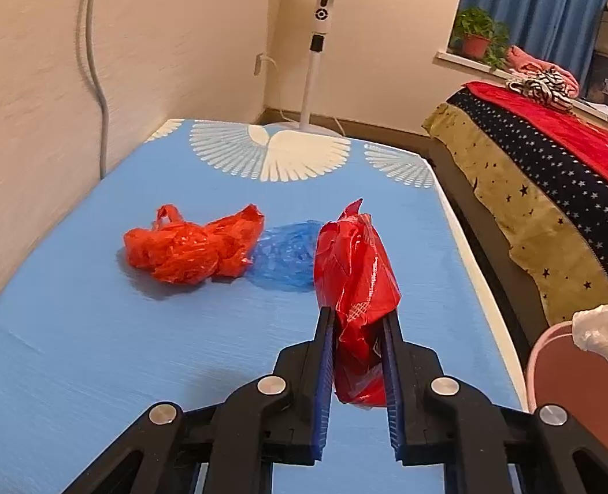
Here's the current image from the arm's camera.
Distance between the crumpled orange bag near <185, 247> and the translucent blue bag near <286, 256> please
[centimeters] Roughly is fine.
They're about 10 cm apart.
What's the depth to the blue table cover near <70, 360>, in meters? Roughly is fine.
Approximately 0.22 m.
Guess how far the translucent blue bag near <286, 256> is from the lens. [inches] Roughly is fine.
It's roughly 13 in from the lens.
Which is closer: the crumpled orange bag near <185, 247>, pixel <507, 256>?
Looks like the crumpled orange bag near <185, 247>.
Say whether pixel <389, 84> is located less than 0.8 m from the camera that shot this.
No
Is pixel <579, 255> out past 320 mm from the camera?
Yes
